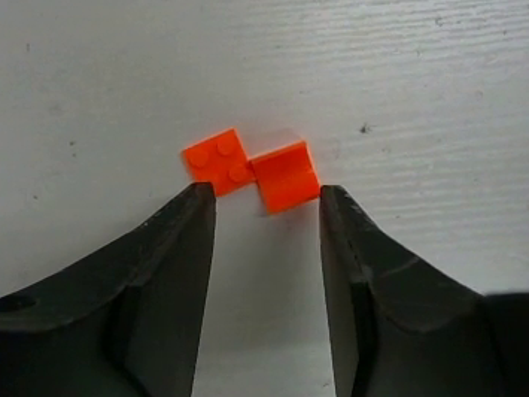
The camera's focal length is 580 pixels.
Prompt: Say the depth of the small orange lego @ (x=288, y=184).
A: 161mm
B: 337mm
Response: A

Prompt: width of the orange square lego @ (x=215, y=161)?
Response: 16mm

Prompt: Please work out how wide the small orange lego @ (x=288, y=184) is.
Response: 15mm

